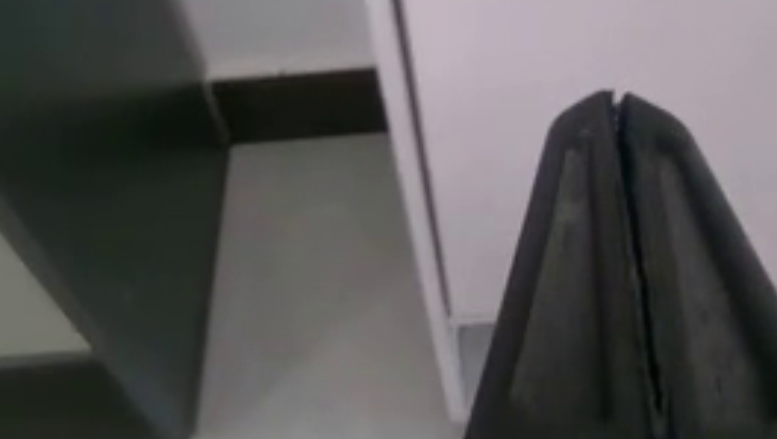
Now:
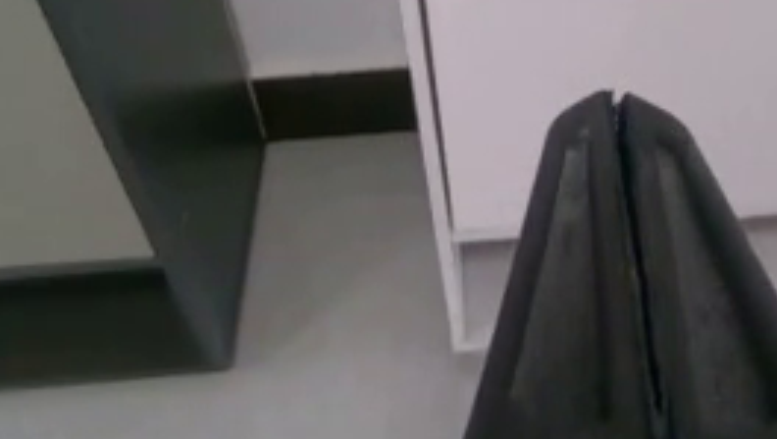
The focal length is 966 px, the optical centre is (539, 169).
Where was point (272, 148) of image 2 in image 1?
[237, 152]
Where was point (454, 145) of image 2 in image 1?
[452, 230]
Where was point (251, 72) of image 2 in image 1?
[208, 72]
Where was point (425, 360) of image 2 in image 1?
[416, 429]
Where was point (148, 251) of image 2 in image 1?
[83, 340]
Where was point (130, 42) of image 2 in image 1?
[43, 101]
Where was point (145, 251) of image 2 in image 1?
[80, 340]
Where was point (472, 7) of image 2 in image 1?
[477, 88]
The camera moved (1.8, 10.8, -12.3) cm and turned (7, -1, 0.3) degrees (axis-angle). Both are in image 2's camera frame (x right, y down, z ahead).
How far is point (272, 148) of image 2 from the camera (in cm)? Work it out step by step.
In image 1: (237, 152)
Lens distortion: small
With the camera's turn undone = (237, 152) rotated by (-7, 1, -0.3) degrees = (254, 272)
Parallax in y = 272 - 148 = 124 px
Pixels from centre = 272 - 169 = 103 px
Depth = (focal length * move down - pixels from centre * move ahead) / parallax = (966 * 10.8 - 103 * (-12.3)) / 124 = (10432.8 - (-1266.9)) / 124 = 11699.7 / 124 = 94.4 cm
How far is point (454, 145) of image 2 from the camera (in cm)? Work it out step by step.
In image 1: (452, 230)
Lens distortion: small
With the camera's turn undone = (452, 230) rotated by (-7, 1, -0.3) degrees = (468, 350)
Parallax in y = 350 - 145 = 205 px
Pixels from centre = 350 - 169 = 181 px
Depth = (focal length * move down - pixels from centre * move ahead) / parallax = (966 * 10.8 - 181 * (-12.3)) / 205 = (10432.8 - (-2226.3)) / 205 = 12659.1 / 205 = 61.8 cm
